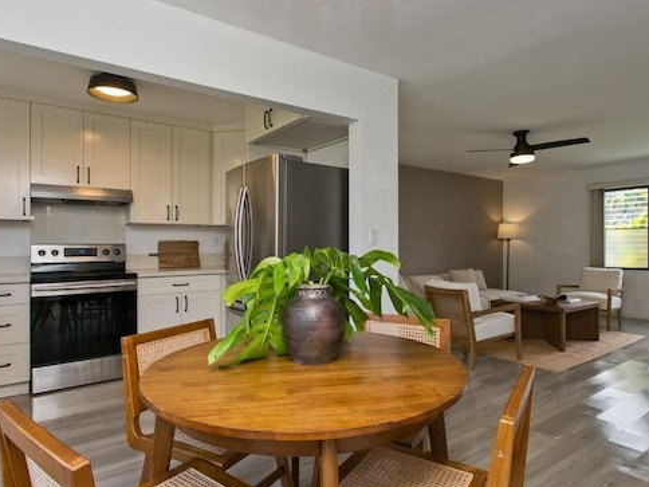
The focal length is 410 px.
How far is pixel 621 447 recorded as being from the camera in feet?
7.42

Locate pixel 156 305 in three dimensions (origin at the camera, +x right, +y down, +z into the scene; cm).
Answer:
(-148, 54, 357)

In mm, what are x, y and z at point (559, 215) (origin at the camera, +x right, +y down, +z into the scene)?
(4137, -490, 7157)

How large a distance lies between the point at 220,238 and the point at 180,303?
110 cm

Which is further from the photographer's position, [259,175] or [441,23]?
[259,175]

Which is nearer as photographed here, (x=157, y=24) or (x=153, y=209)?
(x=157, y=24)

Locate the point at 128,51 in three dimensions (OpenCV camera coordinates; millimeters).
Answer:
(-979, -953, 2054)

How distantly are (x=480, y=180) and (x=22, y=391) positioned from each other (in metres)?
7.32

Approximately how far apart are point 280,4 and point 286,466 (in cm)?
222

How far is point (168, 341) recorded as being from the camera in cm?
169

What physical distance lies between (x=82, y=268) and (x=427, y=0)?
3.49 metres

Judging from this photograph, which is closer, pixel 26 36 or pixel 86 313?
pixel 26 36

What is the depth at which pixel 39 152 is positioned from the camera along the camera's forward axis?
3.43 meters

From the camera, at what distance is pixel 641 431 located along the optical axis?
246 cm

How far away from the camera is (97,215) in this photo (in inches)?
154

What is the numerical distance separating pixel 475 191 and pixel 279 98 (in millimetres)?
5855

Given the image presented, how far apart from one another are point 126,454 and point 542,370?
134 inches

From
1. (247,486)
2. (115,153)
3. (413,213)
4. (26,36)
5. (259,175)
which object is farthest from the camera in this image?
(413,213)

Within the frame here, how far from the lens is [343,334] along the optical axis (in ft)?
4.54

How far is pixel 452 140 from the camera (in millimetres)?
5015

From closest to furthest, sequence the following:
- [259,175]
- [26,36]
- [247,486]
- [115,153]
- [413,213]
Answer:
[247,486], [26,36], [259,175], [115,153], [413,213]

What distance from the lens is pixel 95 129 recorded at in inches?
145

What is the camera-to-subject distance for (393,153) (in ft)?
10.2
